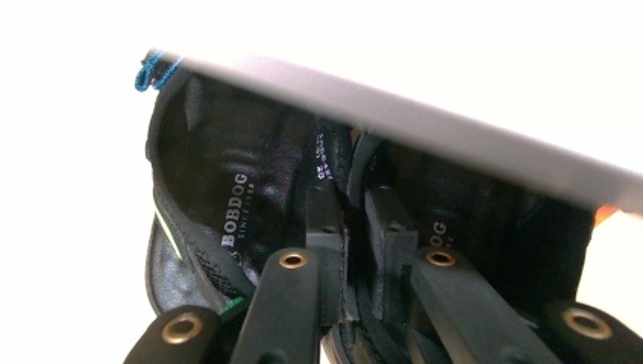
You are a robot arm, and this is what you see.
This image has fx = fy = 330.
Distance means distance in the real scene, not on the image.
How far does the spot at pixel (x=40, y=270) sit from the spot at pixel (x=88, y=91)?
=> approximately 5.1 inches
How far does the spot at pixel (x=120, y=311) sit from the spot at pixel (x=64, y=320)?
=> approximately 1.5 inches
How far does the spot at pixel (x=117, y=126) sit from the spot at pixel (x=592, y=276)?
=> approximately 12.4 inches
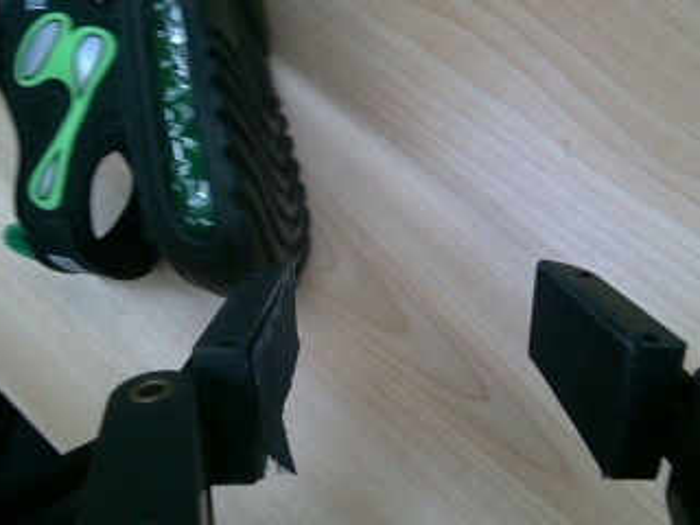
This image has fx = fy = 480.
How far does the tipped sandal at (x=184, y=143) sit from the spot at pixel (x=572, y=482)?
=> approximately 6.8 inches
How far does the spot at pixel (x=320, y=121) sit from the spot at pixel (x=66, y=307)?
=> approximately 4.9 inches
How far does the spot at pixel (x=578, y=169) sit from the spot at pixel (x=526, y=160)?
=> approximately 0.9 inches
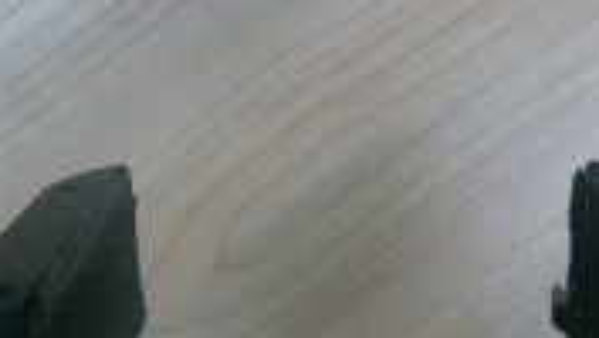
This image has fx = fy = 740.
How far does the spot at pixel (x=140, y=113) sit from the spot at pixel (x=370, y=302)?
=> approximately 2.4 inches
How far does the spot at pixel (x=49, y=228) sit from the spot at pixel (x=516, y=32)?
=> approximately 4.1 inches
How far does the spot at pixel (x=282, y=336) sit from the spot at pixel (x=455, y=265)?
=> approximately 1.5 inches
